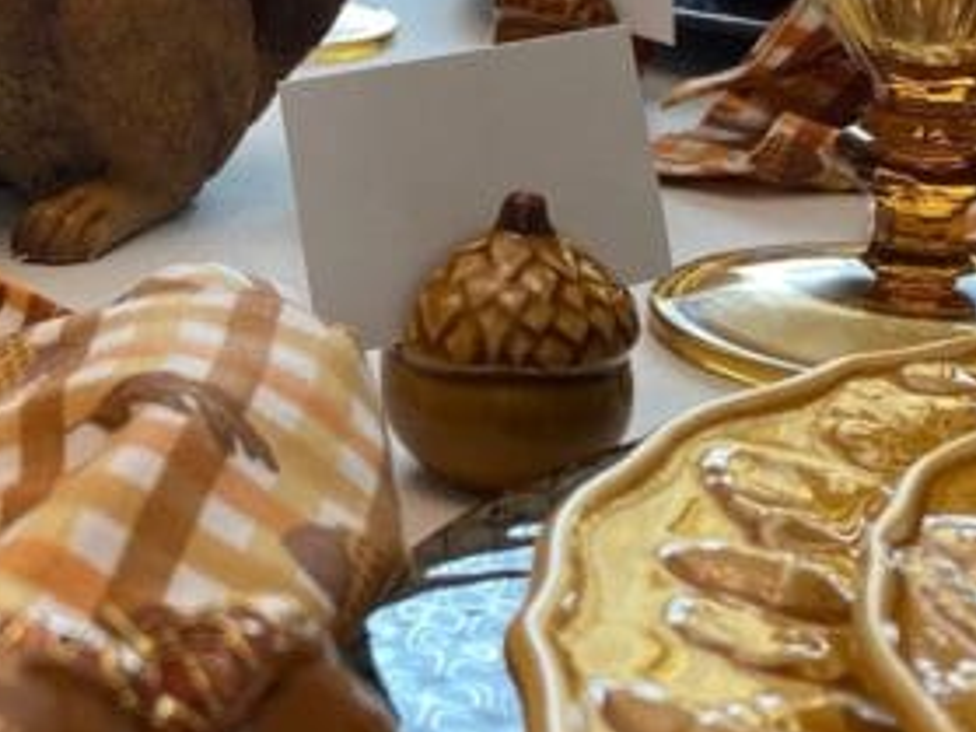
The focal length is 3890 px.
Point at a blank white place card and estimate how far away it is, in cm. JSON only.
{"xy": [463, 166], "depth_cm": 76.2}
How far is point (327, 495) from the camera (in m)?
0.611
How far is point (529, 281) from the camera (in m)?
0.706
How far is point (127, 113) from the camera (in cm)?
84.9
